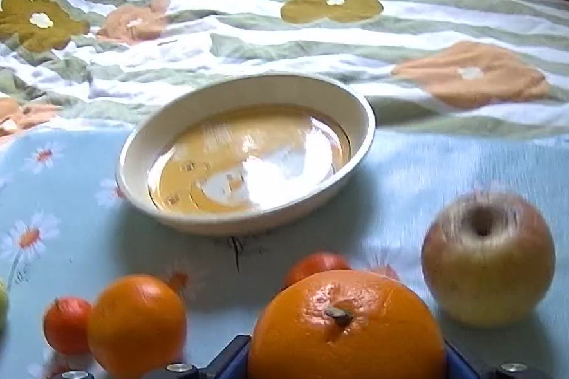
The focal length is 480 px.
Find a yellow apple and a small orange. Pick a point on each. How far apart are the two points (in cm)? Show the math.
Yellow apple: at (488, 260), depth ≈ 22.5 cm
Small orange: at (136, 325), depth ≈ 22.6 cm
Gap across the image ≈ 17.9 cm
Depth gap = 22.6 − 22.5 = 0.1 cm
Total distance = √(gap across the image² + depth gap²) = √(17.9² + 0.1²) = 17.9 cm
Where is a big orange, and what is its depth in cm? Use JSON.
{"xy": [347, 363], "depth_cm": 10.9}
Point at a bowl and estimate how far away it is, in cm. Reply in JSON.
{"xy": [247, 157], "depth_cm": 38.0}
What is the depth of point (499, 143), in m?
0.38
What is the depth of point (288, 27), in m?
1.06
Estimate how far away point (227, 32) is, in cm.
105.5
